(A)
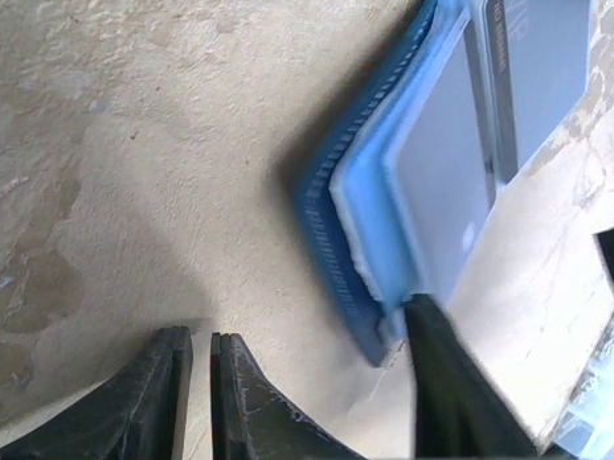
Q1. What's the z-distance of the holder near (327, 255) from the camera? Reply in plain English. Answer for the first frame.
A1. That's 161 millimeters.

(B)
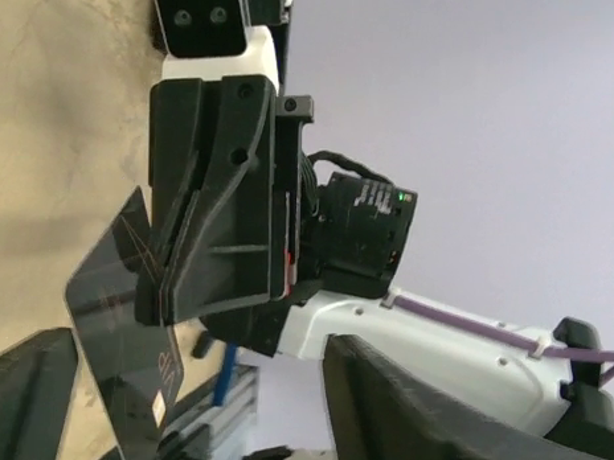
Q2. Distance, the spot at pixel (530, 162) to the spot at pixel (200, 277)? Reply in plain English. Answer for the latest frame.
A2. Best guess: 644 millimeters.

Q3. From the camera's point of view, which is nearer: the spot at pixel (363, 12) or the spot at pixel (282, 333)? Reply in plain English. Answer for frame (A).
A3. I'd say the spot at pixel (363, 12).

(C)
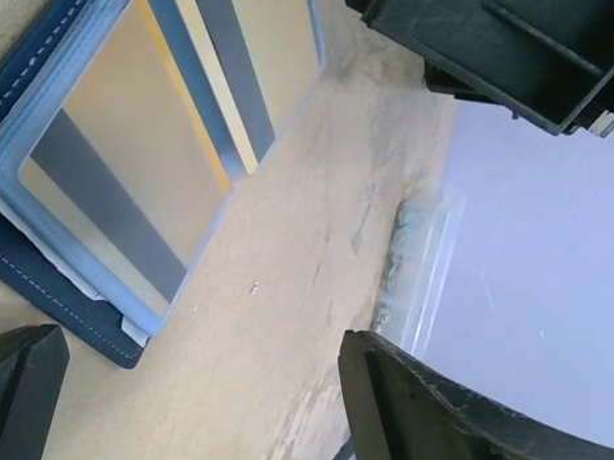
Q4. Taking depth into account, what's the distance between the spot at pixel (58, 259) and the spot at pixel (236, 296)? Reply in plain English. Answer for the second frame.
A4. It's about 202 millimeters.

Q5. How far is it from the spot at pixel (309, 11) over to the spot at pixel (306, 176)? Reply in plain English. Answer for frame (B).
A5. Best guess: 585 millimeters.

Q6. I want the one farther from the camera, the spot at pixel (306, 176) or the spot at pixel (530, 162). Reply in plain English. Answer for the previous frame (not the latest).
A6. That's the spot at pixel (530, 162).

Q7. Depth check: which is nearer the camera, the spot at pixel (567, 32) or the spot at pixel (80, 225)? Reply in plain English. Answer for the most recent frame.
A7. Looks like the spot at pixel (80, 225).

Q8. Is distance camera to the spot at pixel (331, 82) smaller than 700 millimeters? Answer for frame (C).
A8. yep

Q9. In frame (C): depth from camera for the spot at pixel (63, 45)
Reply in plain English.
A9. The spot at pixel (63, 45) sits about 114 millimeters away.

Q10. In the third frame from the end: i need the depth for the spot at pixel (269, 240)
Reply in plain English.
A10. The depth is 160 millimeters.

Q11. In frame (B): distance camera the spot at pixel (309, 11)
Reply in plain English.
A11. Close to 832 millimeters.

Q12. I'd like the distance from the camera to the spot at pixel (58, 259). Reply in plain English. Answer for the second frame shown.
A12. Roughly 383 millimeters from the viewpoint.

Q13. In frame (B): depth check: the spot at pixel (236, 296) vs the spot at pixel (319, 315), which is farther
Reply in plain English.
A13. The more distant is the spot at pixel (319, 315).

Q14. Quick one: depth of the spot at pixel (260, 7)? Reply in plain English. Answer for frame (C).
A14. About 173 millimeters from the camera.

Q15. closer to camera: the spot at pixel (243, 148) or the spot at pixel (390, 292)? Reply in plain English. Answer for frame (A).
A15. Should be the spot at pixel (243, 148).

